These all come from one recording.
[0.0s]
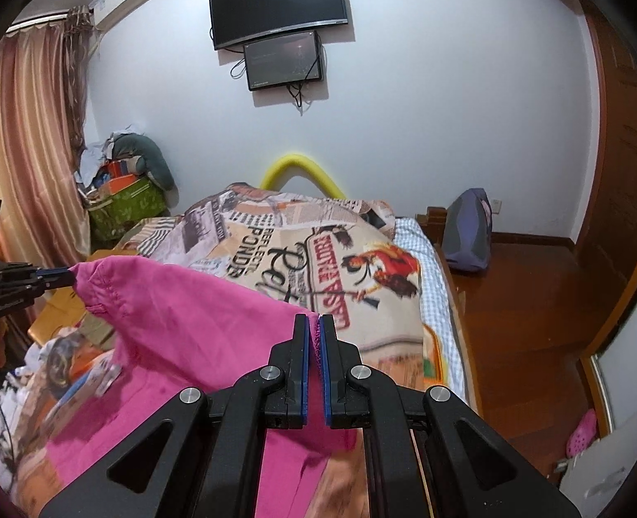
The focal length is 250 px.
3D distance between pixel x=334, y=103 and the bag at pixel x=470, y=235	0.982 meters
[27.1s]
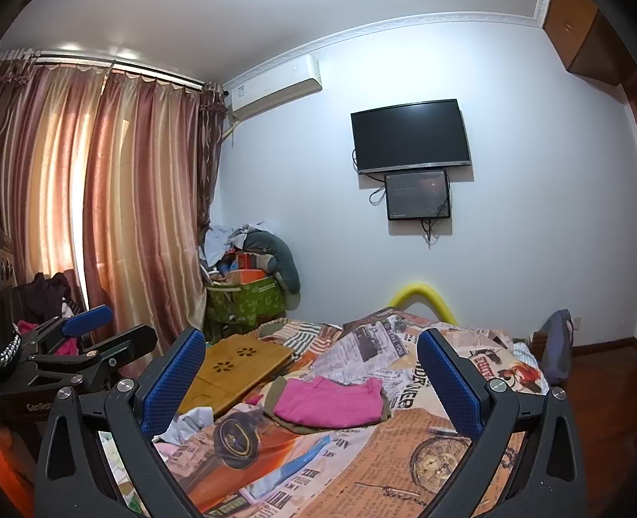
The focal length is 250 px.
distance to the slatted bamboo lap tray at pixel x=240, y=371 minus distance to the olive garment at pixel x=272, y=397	0.216 meters
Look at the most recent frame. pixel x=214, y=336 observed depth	1.987 meters
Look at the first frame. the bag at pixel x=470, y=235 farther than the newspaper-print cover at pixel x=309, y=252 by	0.606 meters
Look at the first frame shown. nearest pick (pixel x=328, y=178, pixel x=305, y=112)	pixel x=305, y=112
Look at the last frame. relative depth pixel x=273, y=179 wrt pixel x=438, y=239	0.504 meters
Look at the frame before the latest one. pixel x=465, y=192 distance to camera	1.234 meters
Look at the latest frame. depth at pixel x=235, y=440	0.423 meters
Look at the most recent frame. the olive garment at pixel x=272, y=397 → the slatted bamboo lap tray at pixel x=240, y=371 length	0.271 meters
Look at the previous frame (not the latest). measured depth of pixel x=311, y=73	1.016 meters
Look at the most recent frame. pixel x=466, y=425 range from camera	0.068 meters
